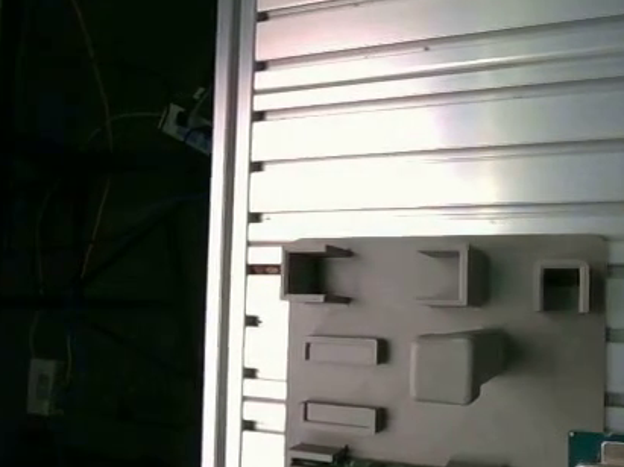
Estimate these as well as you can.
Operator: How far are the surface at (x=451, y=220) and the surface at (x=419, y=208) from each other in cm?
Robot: Roughly 2.2 centimeters.
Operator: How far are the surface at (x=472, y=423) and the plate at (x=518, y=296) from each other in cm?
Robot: Roughly 8.0 centimeters.
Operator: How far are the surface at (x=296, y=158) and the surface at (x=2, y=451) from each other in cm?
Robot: Roughly 151.9 centimeters.
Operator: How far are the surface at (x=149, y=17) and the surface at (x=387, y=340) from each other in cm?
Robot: Roughly 137.6 centimeters.
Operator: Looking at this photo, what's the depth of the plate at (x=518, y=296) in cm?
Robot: It's roughly 33.7 centimeters from the lens.
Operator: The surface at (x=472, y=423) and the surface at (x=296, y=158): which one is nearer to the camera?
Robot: The surface at (x=472, y=423).
